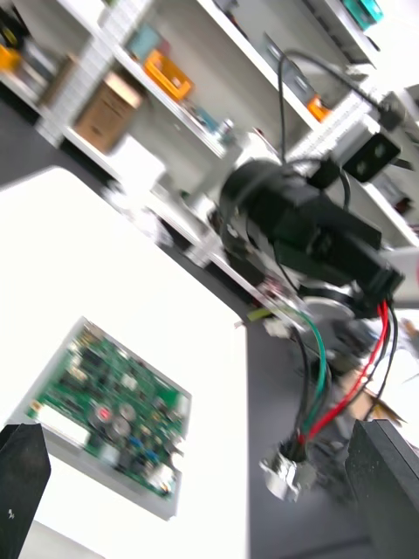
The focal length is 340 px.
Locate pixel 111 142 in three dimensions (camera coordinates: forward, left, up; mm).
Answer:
(2433, 680, 968)

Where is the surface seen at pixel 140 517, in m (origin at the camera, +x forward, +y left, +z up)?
(0.458, 0.090, -0.324)

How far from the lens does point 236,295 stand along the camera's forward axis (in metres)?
2.84

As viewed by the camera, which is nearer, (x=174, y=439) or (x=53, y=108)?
(x=174, y=439)

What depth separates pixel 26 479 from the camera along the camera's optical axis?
9.0cm

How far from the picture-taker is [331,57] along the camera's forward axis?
2.43m

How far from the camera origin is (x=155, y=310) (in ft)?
2.63

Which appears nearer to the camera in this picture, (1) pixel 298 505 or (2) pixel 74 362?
(2) pixel 74 362

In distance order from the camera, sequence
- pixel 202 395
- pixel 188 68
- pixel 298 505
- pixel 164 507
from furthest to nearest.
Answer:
1. pixel 188 68
2. pixel 298 505
3. pixel 202 395
4. pixel 164 507

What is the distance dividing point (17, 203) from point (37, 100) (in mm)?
2010

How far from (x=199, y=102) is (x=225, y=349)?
2236 millimetres

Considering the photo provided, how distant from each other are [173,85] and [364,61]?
1.37 m

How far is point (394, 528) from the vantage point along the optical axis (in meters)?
0.08

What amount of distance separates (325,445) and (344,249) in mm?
2625

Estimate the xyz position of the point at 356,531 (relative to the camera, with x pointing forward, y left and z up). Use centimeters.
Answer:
(216.5, -95.8, -162.2)

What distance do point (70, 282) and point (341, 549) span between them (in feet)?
7.45

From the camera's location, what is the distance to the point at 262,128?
8.725ft

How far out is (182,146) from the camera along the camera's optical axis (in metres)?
2.71

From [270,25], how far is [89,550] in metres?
2.93

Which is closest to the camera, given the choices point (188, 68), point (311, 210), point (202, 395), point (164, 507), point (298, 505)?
point (311, 210)

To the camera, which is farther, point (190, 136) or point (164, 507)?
point (190, 136)

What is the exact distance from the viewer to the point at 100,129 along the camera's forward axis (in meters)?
2.39

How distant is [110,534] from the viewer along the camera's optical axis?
1.382 ft
